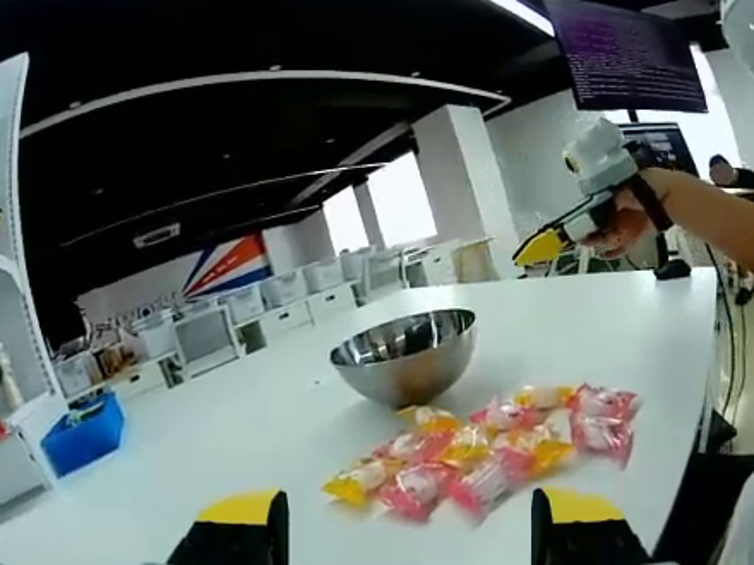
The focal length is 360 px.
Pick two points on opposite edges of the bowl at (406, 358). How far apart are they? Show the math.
Physical size ≈ 15.9 cm
Edge pixels: (344, 377), (474, 345)
Apparent size = sqrt((474 - 344)^2 + (377 - 345)^2) = 134 px
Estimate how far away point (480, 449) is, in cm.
30.0
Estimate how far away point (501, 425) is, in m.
0.338
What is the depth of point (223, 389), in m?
0.802
